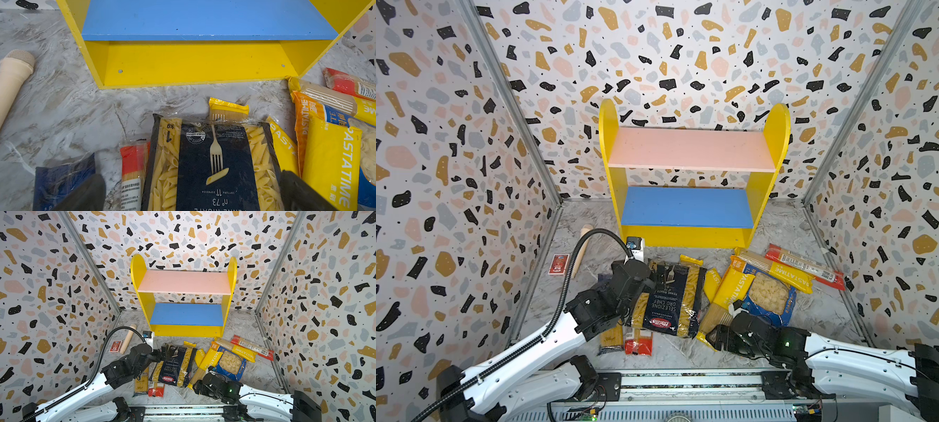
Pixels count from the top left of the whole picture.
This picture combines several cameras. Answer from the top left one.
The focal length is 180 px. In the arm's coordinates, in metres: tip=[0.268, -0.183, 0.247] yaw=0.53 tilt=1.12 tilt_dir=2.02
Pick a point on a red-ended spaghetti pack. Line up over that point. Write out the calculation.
Red-ended spaghetti pack: at (132, 163)
Where the gripper would land: (171, 209)
Gap right in the picture ≈ -0.061 m
Gap up in the picture ≈ 0.056 m
Picture right, in the arm's axes = (cos(yaw), sin(yaw)) = (cos(0.53), sin(0.53)) = (0.863, 0.506)
Picture up, in the arm's axes = (-sin(yaw), cos(yaw)) = (-0.506, 0.863)
Move = gap right × picture right + gap up × picture up = -0.061 × (0.863, 0.506) + 0.056 × (-0.506, 0.863) = (-0.081, 0.017) m
New position = tip + move = (0.268, -0.183) + (-0.081, 0.017) = (0.187, -0.166) m
Length of the move = √((-0.081)² + 0.017²) = 0.083 m
Already lined up (within 0.02 m)? 0.083 ≥ 0.02, so no
